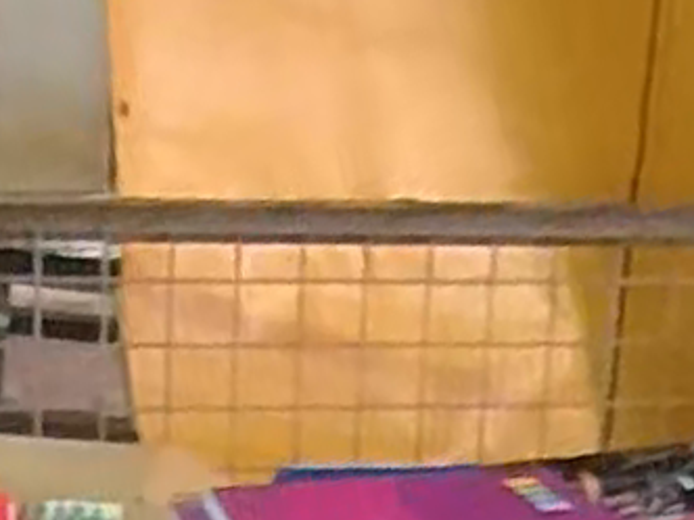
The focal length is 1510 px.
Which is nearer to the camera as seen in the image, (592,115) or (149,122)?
(149,122)

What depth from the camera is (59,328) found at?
127.9cm

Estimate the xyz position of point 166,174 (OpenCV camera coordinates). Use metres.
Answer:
(-0.163, -0.078, 1.356)

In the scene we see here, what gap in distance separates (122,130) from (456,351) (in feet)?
1.146

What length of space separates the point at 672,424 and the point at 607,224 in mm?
221

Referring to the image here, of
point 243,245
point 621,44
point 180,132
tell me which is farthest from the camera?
point 621,44

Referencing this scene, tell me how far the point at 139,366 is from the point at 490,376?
31.2 centimetres

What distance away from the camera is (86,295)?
48.18 inches

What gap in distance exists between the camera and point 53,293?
4.061ft

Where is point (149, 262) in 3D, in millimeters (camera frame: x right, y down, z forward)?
(-161, 1, 1219)

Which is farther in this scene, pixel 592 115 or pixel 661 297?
pixel 592 115

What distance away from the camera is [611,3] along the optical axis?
1.825 m

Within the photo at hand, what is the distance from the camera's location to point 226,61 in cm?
136.8

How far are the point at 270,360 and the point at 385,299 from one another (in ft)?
0.367

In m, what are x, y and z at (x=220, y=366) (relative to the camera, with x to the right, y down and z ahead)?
(-0.108, 0.091, 1.288)

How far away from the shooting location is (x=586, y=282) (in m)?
1.318

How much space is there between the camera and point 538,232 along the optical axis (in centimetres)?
128.3

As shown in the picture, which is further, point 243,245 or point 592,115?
point 592,115

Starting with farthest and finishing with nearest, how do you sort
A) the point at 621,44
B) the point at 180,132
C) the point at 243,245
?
the point at 621,44
the point at 180,132
the point at 243,245

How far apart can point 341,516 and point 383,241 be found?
0.741 metres

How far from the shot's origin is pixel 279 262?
124.8cm

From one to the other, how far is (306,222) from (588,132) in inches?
28.79

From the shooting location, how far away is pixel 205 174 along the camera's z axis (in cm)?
138.9
